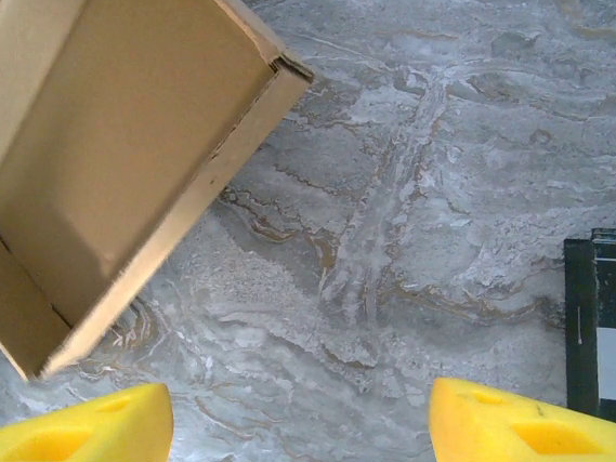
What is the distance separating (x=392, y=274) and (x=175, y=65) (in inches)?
8.02

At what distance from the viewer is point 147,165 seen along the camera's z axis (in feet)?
0.932

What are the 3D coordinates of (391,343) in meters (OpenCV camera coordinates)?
(0.059, 0.080, 0.300)

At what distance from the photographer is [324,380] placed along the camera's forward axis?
0.990ft

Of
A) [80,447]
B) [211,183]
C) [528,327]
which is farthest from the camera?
[528,327]

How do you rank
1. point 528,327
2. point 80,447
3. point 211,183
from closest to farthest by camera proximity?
point 80,447
point 211,183
point 528,327

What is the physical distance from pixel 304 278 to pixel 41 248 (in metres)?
0.212

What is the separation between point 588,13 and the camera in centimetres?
32.7

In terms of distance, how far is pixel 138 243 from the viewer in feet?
0.966

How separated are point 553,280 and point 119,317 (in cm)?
32.6

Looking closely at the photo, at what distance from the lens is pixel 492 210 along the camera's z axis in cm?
30.8

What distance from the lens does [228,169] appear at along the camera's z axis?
0.822ft

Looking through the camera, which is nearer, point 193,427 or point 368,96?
point 193,427

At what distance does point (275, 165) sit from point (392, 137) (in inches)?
3.69

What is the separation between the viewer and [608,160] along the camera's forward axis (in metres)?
0.303

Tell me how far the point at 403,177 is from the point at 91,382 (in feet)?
0.961

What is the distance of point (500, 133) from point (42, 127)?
344 millimetres

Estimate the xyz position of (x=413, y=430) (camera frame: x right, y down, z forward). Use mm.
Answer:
(72, 136, 286)

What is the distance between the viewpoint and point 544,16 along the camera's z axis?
332 millimetres

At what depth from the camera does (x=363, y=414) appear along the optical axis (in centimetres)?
29.3

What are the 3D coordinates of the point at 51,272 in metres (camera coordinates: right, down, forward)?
(-0.205, 0.033, 0.329)

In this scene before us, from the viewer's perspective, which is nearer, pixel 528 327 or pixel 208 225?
pixel 528 327
